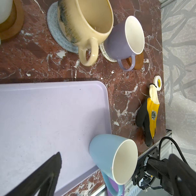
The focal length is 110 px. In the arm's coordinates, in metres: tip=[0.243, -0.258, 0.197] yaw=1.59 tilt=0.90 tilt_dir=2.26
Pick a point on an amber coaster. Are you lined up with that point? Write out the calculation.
Amber coaster: at (13, 25)
Spot straight below the gripper: (49, 127)
Error right in the picture: about -0.058 m
Error up in the picture: about 0.169 m
Picture right, in the arm's axes = (cos(yaw), sin(yaw)) = (cos(1.59), sin(1.59)) = (-0.019, 1.000)
Picture up, in the arm's axes = (-sin(yaw), cos(yaw)) = (-1.000, -0.019)
Move = error right * picture right + error up * picture up = -0.058 * (-0.019, 1.000) + 0.169 * (-1.000, -0.019) = (-0.168, -0.061) m
Goal = tip + move = (0.243, -0.258) + (-0.168, -0.061) = (0.075, -0.319) m
Distance to move = sqrt((-0.168)^2 + (-0.061)^2) = 0.179 m
Lined up (within 0.02 m)? 0.179 >= 0.02, so no
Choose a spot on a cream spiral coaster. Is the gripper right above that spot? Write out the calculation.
Cream spiral coaster: at (105, 54)
Spot straight below the gripper: (49, 127)
Error right in the picture: about 0.144 m
Error up in the picture: about 0.182 m
Picture right, in the arm's axes = (cos(yaw), sin(yaw)) = (cos(1.59), sin(1.59)) = (-0.019, 1.000)
Picture up, in the arm's axes = (-sin(yaw), cos(yaw)) = (-1.000, -0.019)
Move = error right * picture right + error up * picture up = 0.144 * (-0.019, 1.000) + 0.182 * (-1.000, -0.019) = (-0.185, 0.141) m
Goal = tip + move = (0.243, -0.258) + (-0.185, 0.141) = (0.058, -0.117) m
Distance to move = sqrt((-0.185)^2 + 0.141^2) = 0.233 m
Lined up (within 0.02 m)? 0.233 >= 0.02, so no
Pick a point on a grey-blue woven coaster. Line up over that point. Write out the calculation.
Grey-blue woven coaster: at (54, 33)
Spot straight below the gripper: (49, 127)
Error right in the picture: about 0.006 m
Error up in the picture: about 0.183 m
Picture right, in the arm's axes = (cos(yaw), sin(yaw)) = (cos(1.59), sin(1.59)) = (-0.019, 1.000)
Picture up, in the arm's axes = (-sin(yaw), cos(yaw)) = (-1.000, -0.019)
Move = error right * picture right + error up * picture up = 0.006 * (-0.019, 1.000) + 0.183 * (-1.000, -0.019) = (-0.183, 0.003) m
Goal = tip + move = (0.243, -0.258) + (-0.183, 0.003) = (0.060, -0.255) m
Distance to move = sqrt((-0.183)^2 + 0.003^2) = 0.183 m
Already lined up (within 0.02 m)? 0.183 >= 0.02, so no
